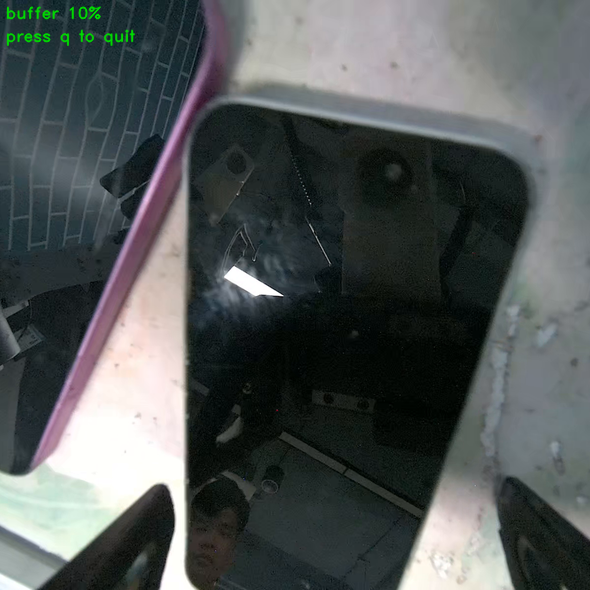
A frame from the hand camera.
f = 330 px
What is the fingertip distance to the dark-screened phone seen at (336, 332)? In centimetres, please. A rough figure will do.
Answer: Close to 5cm.
